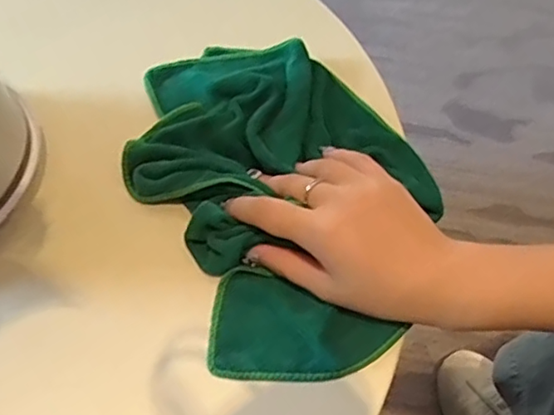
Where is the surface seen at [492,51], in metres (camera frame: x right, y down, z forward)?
(0.410, -0.298, 1.098)

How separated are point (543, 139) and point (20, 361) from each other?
90.6cm

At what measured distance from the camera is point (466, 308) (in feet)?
1.055

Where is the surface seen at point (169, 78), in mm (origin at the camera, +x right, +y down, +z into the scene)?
(-82, -100, 475)

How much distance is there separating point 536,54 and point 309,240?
0.934 m

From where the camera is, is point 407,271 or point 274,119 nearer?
point 407,271

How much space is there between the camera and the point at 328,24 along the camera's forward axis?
0.519 metres

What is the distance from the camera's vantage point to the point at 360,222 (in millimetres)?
333

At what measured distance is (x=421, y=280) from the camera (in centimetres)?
32.6

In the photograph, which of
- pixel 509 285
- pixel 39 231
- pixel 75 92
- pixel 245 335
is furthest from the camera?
pixel 75 92

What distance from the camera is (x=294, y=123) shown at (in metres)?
0.422

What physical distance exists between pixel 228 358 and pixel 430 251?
13.1cm

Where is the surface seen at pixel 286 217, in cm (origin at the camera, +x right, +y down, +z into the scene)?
(0.6, 0.5, 33.8)

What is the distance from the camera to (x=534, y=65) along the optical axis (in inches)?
42.04

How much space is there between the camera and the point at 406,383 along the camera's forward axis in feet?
2.496

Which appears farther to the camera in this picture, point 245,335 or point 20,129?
point 20,129

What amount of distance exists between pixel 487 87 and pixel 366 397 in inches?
34.40

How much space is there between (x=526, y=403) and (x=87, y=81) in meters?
0.605

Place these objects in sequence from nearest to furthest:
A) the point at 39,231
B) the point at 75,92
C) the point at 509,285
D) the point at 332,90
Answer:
the point at 509,285 < the point at 39,231 < the point at 332,90 < the point at 75,92

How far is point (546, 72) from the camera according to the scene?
1065mm

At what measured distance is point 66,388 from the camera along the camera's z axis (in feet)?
1.130

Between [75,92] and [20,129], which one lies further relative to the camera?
[75,92]

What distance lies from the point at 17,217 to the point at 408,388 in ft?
1.752
